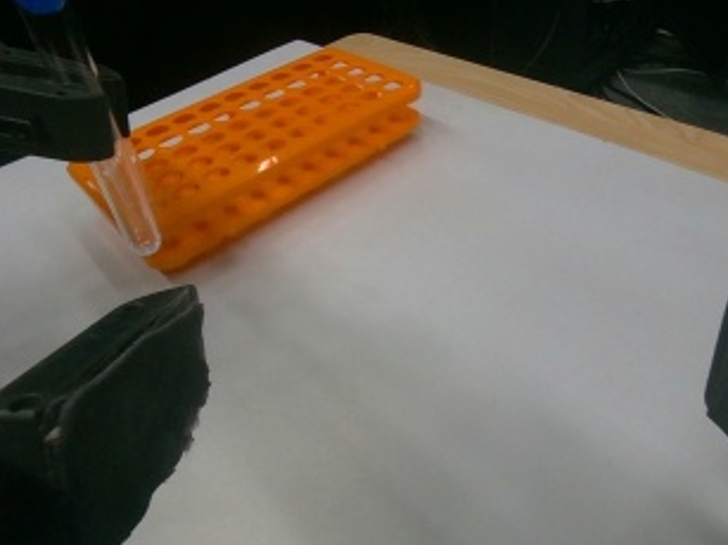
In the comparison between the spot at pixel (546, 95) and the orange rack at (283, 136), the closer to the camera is the orange rack at (283, 136).
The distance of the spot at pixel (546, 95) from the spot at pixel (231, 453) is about 43.2 cm.
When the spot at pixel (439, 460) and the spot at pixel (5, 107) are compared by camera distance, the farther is the spot at pixel (439, 460).
